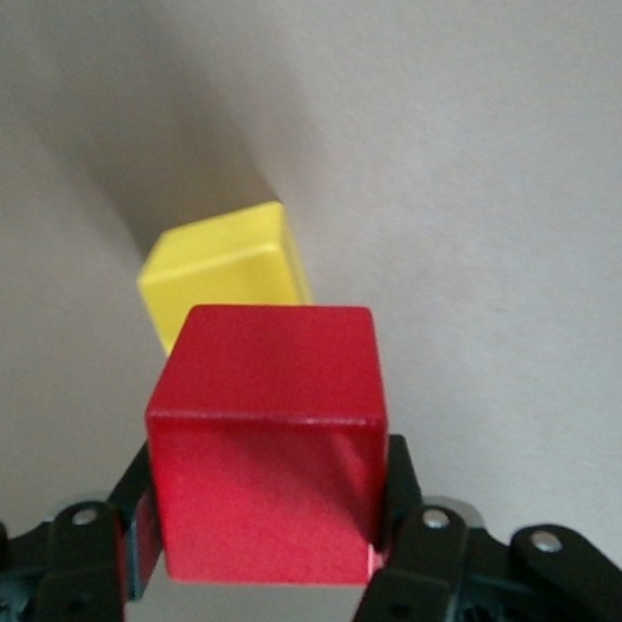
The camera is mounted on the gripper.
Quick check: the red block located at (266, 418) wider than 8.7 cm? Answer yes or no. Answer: no
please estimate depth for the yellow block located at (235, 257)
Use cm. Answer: 18.5 cm
